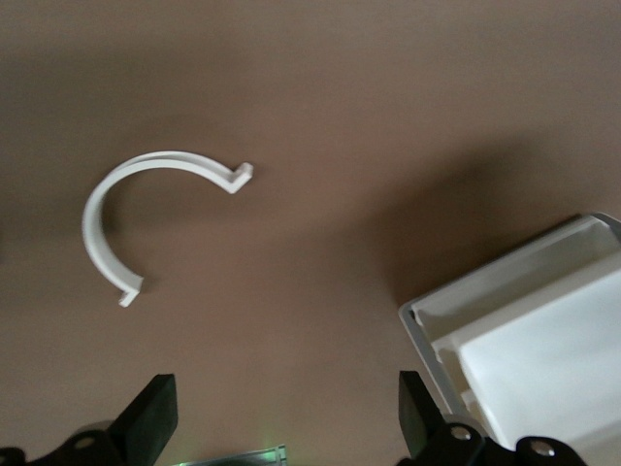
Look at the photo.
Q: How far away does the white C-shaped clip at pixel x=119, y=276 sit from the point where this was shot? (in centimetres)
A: 37.3 centimeters.
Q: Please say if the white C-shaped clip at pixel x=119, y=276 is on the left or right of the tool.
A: Left.
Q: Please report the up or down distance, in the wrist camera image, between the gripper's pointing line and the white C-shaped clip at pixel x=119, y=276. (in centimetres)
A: Up 0.5 centimeters.
